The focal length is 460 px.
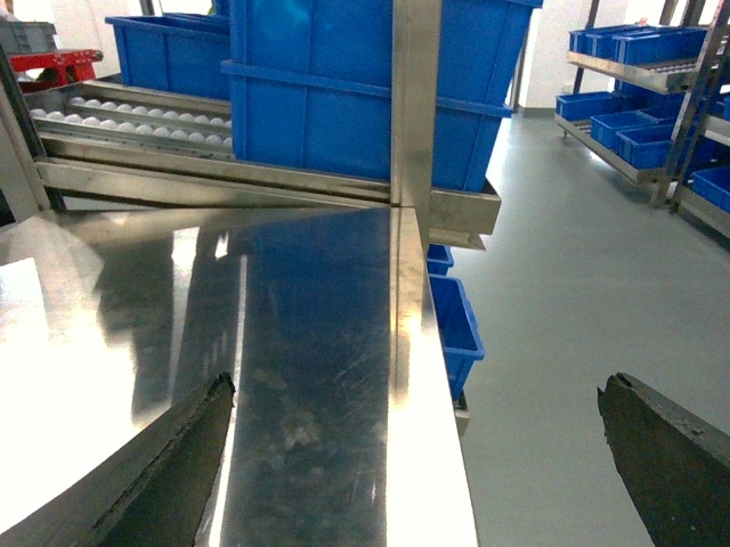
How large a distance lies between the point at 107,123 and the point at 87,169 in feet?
0.93

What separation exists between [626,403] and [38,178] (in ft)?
2.93

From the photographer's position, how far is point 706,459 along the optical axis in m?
0.07

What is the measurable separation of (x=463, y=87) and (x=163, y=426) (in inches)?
29.99

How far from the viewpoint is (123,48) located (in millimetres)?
1117

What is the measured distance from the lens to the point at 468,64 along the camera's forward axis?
71.8 centimetres

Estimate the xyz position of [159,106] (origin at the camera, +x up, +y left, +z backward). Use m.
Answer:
(0.447, 0.538, -1.146)

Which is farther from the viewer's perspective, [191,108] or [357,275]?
[191,108]

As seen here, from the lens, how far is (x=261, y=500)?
299 millimetres

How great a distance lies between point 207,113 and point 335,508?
43.75 inches

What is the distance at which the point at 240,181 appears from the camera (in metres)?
0.78

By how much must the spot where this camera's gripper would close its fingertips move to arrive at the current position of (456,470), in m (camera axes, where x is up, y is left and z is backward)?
(-0.109, -0.050, -0.218)

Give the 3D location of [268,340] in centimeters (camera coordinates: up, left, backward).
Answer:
(-5.6, 10.2, -44.9)

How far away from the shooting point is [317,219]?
27.99 inches

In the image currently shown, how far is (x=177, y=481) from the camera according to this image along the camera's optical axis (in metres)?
0.08

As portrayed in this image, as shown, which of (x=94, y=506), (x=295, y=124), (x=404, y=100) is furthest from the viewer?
(x=295, y=124)

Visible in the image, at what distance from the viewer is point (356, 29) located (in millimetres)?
699

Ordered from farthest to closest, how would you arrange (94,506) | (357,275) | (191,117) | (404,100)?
1. (191,117)
2. (404,100)
3. (357,275)
4. (94,506)

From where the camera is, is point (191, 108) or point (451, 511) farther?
point (191, 108)

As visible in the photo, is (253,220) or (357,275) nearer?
(357,275)

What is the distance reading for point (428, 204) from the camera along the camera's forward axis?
74.4 centimetres

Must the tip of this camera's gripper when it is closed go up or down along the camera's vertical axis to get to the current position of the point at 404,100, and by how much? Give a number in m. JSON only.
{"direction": "up", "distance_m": 0.288}

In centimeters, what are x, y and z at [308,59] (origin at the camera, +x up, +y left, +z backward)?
(35.8, 10.2, -72.8)

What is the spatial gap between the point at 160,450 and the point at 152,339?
0.41 m

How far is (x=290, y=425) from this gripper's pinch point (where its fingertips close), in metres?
0.28

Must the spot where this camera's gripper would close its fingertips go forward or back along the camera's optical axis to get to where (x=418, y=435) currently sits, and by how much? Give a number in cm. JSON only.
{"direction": "forward", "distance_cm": 24.5}

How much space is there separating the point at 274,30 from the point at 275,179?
23.0 cm
